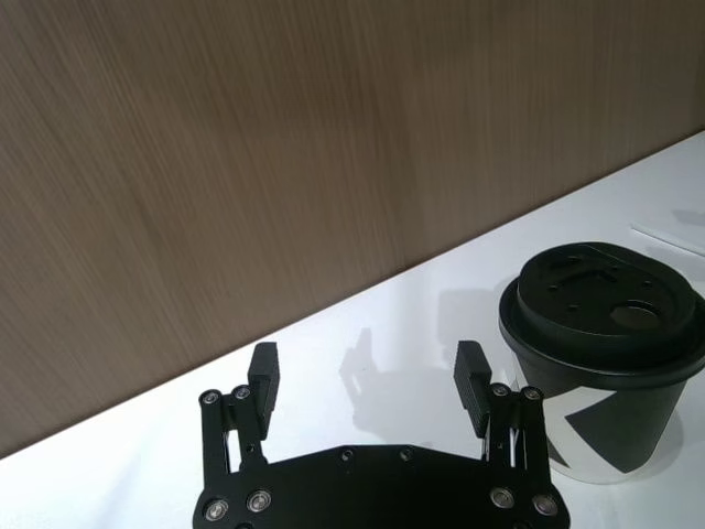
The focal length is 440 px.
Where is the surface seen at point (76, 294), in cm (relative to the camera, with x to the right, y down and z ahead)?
(-20.5, 2.1, 32.1)

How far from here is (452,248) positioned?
480 mm

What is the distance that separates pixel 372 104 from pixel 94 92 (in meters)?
0.21

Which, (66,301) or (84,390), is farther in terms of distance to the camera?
(84,390)

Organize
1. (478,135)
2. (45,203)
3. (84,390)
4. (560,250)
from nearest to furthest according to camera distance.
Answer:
1. (560,250)
2. (45,203)
3. (84,390)
4. (478,135)

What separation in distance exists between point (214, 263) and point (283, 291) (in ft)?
0.23

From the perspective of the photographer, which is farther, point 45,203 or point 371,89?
point 371,89

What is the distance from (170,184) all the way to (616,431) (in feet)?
1.04

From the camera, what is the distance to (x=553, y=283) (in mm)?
207

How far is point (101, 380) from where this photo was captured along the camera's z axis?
1.162ft

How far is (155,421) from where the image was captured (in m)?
0.34

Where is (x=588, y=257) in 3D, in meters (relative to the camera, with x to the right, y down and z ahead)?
(0.122, -0.005, 0.221)

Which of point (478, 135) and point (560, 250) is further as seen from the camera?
point (478, 135)

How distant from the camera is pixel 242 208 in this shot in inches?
13.95

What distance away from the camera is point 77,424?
1.163 ft

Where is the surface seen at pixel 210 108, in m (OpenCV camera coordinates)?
(-0.103, -0.116, 0.315)

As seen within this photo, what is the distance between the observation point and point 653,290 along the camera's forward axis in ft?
0.62

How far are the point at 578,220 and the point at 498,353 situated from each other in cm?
22.8

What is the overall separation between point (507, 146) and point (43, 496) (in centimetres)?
50.3

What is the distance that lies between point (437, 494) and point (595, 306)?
4.90 inches

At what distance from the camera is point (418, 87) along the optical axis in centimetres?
38.6

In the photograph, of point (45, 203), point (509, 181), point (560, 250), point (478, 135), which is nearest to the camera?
point (560, 250)

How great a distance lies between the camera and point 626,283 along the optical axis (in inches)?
7.79
